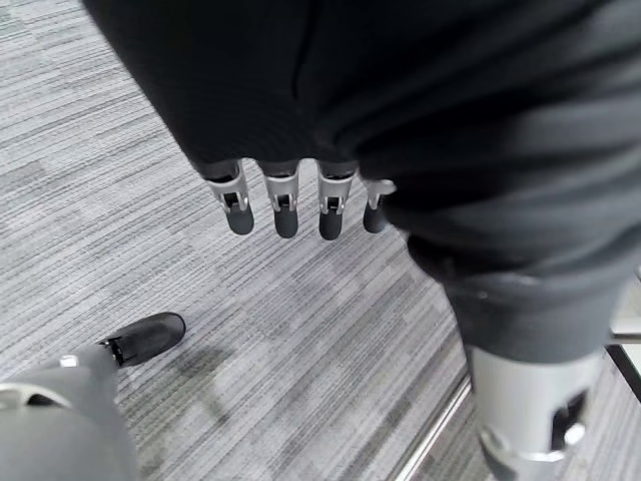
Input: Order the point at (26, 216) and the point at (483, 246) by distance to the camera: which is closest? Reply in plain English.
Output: The point at (483, 246).
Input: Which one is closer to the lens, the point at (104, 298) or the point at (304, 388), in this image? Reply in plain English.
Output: The point at (104, 298).
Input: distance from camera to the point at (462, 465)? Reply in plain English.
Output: About 748 mm.
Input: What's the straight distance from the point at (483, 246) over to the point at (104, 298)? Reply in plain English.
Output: Close to 619 mm.
